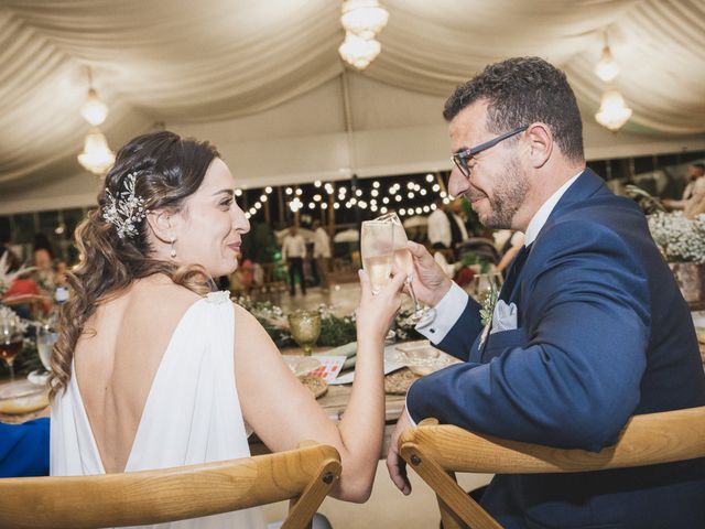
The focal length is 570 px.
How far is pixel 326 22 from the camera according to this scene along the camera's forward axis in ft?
28.5

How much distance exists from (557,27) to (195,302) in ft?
25.2

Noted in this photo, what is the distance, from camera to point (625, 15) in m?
7.40

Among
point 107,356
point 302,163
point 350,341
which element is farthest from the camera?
point 302,163

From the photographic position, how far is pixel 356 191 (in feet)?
41.1

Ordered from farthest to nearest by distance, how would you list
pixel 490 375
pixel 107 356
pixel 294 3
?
pixel 294 3
pixel 107 356
pixel 490 375

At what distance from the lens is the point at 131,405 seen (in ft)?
4.07

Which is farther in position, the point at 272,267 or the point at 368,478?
the point at 272,267

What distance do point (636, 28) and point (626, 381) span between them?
817cm

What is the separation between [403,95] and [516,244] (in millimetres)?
8089

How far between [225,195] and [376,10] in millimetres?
4917

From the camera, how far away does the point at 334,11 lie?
8.34 m

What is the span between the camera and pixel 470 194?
5.13ft

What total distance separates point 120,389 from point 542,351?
0.88 meters

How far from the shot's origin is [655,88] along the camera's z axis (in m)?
9.37

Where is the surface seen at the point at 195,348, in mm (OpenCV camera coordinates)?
(-331, 178, 1212)

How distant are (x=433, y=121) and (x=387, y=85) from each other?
1.30 m

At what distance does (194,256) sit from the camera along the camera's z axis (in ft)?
5.11

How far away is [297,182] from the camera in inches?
495

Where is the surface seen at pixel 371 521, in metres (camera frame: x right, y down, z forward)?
(0.10, 1.31, 2.91)

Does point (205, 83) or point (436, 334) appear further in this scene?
point (205, 83)

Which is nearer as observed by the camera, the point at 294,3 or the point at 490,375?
the point at 490,375

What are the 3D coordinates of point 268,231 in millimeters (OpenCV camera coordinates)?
(-2220, -856, 15125)
